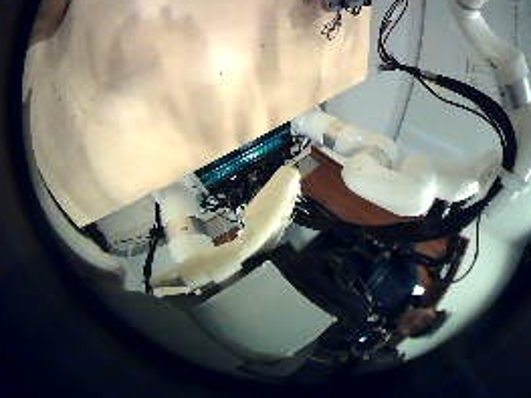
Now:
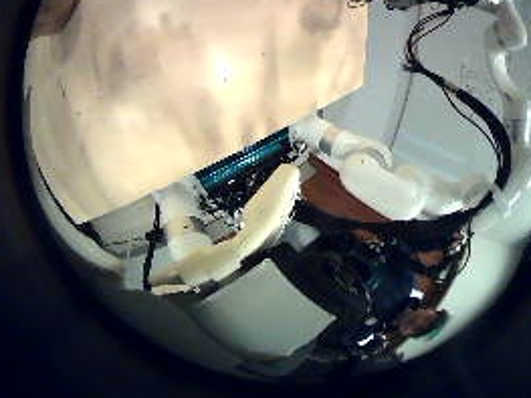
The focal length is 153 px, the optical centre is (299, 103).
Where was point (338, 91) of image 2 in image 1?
[339, 86]
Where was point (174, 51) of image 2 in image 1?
[170, 47]
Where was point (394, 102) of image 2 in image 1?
[397, 95]
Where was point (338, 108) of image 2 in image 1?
[339, 102]
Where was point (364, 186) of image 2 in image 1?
[366, 185]
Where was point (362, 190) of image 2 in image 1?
[364, 189]
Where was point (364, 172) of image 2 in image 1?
[366, 171]
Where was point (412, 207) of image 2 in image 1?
[417, 204]
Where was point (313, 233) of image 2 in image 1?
[315, 231]
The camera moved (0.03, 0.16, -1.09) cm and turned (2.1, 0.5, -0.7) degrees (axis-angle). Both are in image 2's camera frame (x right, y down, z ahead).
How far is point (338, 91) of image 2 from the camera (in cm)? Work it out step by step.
Match in image 1: (339, 86)
Lens distortion: small
Without the rotation = (339, 86) rotated by (-2.1, -0.5, 0.7) degrees = (338, 92)
Shift in y = 92 - 91 = 1 px, too small to triangulate
Depth by eye ≈ 57.9 cm
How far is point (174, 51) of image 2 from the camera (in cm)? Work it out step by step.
Match in image 1: (170, 47)
Lens distortion: too large to triangulate
Depth by eye ≈ 20.2 cm
